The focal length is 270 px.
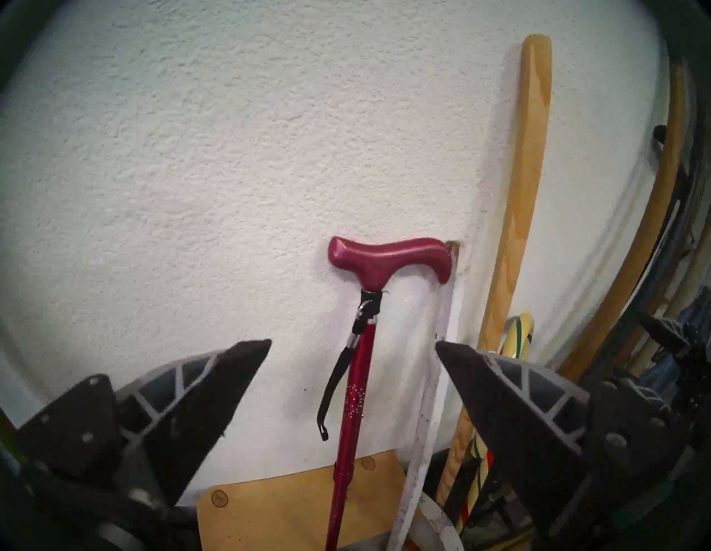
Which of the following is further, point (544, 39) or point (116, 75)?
point (544, 39)

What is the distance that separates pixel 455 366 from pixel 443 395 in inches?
8.89

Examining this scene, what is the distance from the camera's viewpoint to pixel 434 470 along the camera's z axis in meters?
0.651

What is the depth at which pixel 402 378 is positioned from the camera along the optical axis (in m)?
0.370

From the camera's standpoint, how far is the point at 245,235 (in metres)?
0.189

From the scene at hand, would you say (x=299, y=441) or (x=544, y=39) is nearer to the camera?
(x=544, y=39)

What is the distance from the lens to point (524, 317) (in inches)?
13.82

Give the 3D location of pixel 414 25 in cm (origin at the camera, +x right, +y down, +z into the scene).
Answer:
(4.0, -16.2, 15.0)

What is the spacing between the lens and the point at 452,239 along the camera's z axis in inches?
10.36

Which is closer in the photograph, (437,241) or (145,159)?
(145,159)

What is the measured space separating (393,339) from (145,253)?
0.840ft

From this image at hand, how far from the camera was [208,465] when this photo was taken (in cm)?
33.5

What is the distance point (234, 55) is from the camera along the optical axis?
0.424 ft

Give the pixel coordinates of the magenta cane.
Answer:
(352, 389)

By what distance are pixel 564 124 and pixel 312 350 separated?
34.9 cm

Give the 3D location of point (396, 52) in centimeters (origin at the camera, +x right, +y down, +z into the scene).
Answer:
(2.8, -14.3, 15.7)

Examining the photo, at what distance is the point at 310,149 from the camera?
0.174 metres

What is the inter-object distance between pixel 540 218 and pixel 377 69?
0.837ft
